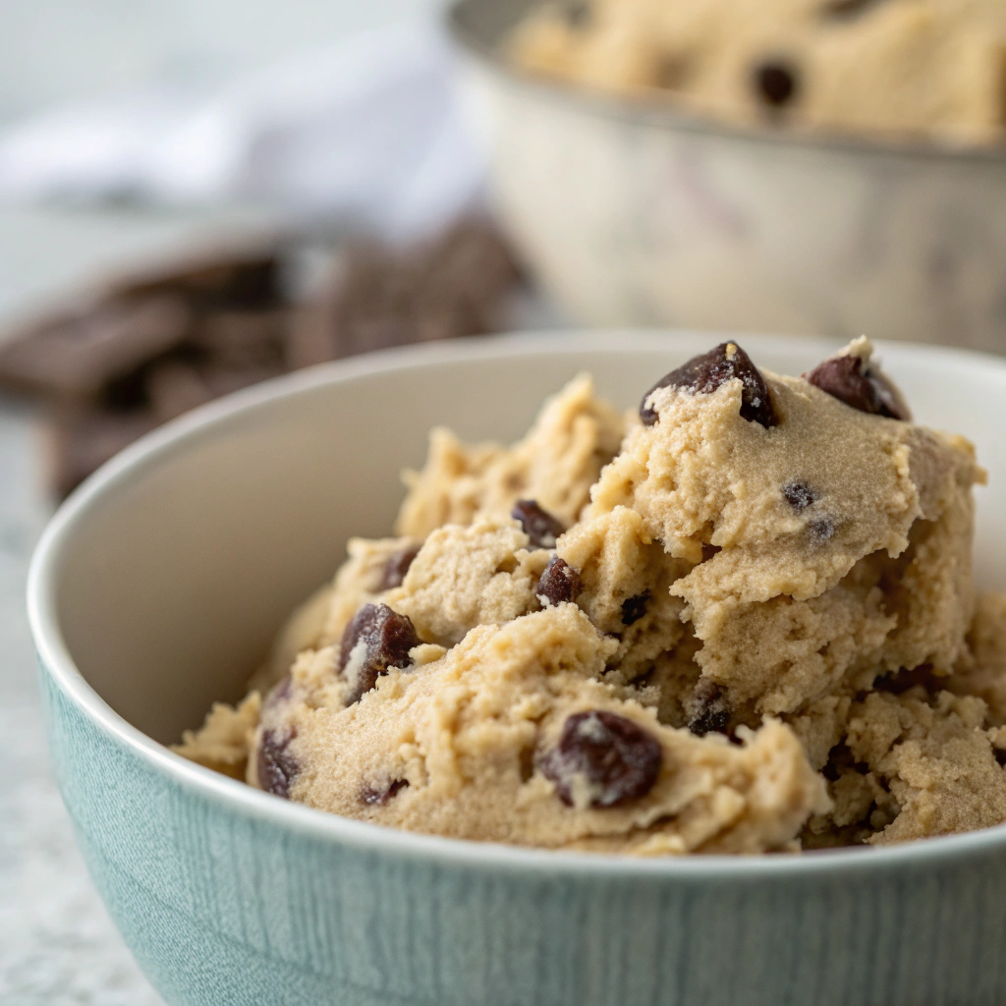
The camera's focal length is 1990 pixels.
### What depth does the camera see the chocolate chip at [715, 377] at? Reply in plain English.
Somewhere near 217 mm.

